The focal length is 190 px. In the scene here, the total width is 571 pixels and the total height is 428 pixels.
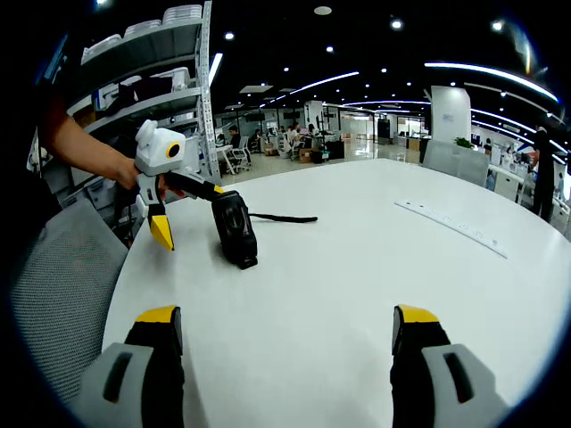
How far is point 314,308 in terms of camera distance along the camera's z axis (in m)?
0.174

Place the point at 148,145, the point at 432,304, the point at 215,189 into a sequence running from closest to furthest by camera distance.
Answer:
the point at 432,304 < the point at 148,145 < the point at 215,189

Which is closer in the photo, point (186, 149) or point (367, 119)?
point (186, 149)

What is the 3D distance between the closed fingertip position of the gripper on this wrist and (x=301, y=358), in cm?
5.2

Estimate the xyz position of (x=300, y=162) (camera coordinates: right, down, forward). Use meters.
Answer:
(0.274, -1.446, 4.485)

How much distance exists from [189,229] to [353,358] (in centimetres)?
35.9

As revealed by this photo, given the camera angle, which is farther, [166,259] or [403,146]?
[403,146]

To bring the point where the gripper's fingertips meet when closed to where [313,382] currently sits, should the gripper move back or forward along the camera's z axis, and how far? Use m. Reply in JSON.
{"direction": "back", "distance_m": 0.020}

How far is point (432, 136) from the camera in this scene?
3433 mm

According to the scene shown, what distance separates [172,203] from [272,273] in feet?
1.555

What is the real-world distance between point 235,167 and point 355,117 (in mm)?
4110

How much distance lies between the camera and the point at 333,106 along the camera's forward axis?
5.119m

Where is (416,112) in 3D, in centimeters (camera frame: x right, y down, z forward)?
(416.1, -356.5, 437.9)

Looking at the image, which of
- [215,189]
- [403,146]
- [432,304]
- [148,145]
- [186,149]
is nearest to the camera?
[432,304]

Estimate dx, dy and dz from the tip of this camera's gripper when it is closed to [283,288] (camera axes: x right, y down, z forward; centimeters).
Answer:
(-1.1, 1.4, 7.9)

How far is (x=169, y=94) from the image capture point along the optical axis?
0.682m

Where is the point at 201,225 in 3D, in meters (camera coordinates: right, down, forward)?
(-0.184, 0.007, 0.366)

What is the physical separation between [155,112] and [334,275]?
4.536 feet

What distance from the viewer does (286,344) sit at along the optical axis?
5.52 inches

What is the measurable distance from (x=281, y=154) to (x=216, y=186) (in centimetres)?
514.0

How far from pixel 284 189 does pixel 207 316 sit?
0.410 meters

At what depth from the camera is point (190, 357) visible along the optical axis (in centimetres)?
12.3

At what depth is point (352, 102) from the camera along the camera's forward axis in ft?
16.660

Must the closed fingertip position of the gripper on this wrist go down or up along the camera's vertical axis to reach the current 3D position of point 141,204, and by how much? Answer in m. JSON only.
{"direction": "up", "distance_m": 0.084}

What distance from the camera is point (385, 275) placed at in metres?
0.201

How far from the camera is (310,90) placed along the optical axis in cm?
502.5

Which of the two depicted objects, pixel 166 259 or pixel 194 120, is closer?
pixel 166 259
